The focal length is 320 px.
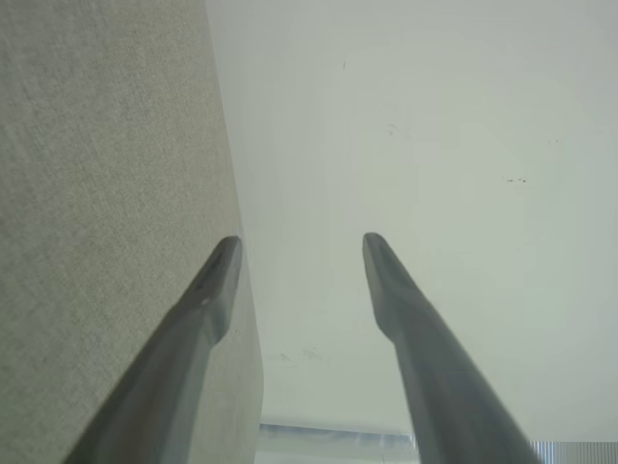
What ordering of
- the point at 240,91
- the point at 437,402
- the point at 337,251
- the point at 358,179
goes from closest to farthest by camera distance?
1. the point at 437,402
2. the point at 240,91
3. the point at 358,179
4. the point at 337,251

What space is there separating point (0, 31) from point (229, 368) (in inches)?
14.71

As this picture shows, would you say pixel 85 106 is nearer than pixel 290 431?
Yes

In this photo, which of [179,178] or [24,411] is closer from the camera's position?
[24,411]

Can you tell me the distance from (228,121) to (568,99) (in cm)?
60.3

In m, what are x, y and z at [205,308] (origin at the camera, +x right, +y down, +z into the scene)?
(-0.025, 0.019, 0.078)

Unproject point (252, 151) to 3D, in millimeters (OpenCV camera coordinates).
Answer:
(-109, -155, 608)

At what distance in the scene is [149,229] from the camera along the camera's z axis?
212 millimetres

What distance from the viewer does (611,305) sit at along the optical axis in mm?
799

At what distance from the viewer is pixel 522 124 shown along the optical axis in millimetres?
553

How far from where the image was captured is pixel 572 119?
1.773 feet

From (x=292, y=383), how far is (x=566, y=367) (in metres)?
0.876

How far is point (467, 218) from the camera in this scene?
0.675 m

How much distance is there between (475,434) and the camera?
0.053m

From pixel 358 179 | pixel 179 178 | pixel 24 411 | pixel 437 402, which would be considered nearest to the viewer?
pixel 437 402

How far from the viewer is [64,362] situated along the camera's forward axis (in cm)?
15.4

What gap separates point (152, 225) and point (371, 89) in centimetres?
44.9

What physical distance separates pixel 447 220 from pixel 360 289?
0.272m

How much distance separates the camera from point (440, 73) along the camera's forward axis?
0.513 metres

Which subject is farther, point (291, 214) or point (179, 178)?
point (291, 214)

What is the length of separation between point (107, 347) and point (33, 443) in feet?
0.168

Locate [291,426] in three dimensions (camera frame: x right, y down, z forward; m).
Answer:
(-0.069, 0.764, 1.256)

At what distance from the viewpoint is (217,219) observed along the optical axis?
0.341 m
